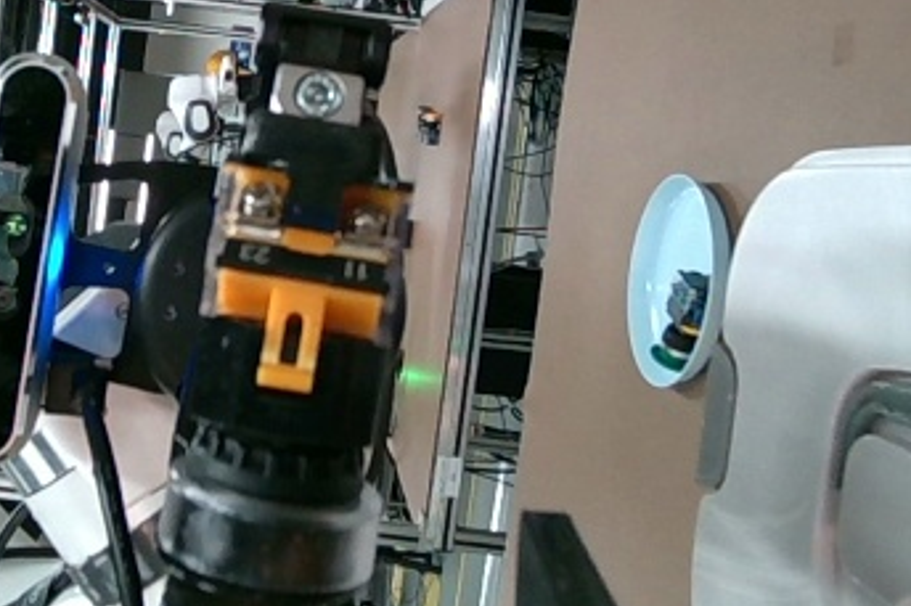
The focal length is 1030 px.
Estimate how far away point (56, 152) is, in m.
0.316
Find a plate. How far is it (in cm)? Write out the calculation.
Location: (681, 252)
Edge pixels: (677, 175), (677, 382)
Apparent size = 382 − 175 = 207 px
Physical size ≈ 18.1 cm
Depth = focal length × physical size / apparent size = 1030 × 18.1 / 207 = 90.1 cm
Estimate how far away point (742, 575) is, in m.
0.407
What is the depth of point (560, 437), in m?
1.223
